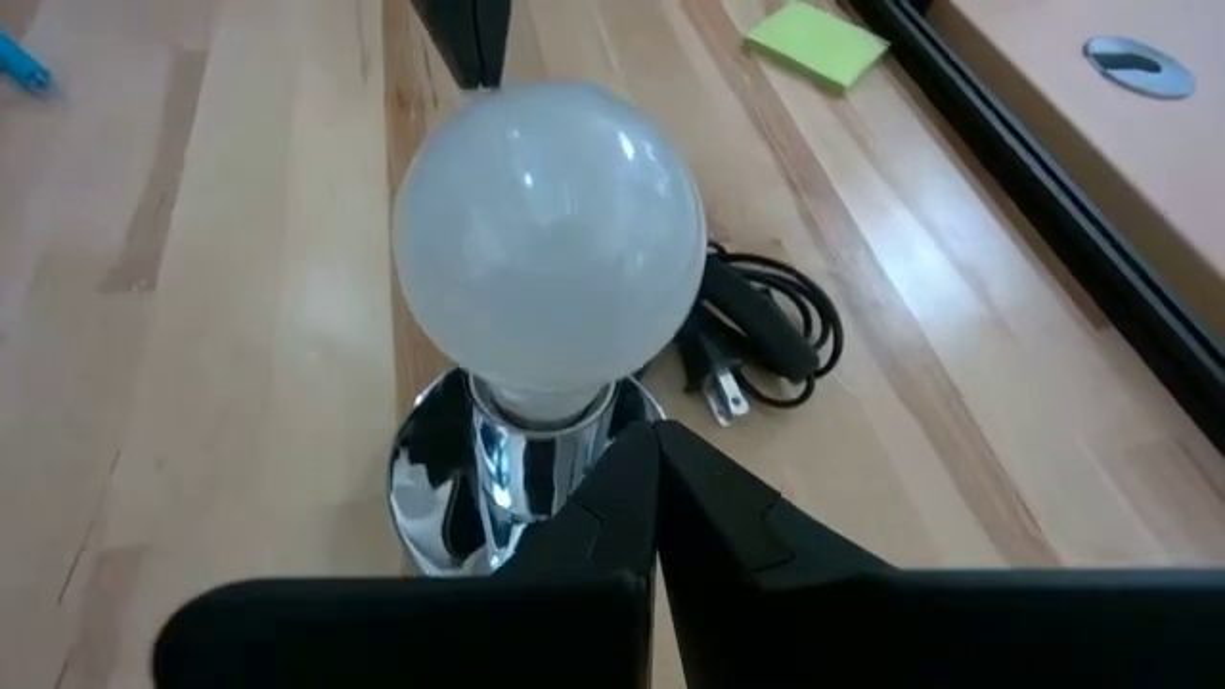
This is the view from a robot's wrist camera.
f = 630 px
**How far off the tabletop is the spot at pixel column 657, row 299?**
0.126 m

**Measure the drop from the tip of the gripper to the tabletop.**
0.116 m

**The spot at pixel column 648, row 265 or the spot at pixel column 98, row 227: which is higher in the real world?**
the spot at pixel column 648, row 265

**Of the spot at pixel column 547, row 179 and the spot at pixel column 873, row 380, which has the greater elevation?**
the spot at pixel column 547, row 179

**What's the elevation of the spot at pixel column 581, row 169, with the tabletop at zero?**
0.141 m

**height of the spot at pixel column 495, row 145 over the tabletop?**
0.142 m

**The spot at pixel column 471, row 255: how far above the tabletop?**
0.133 m

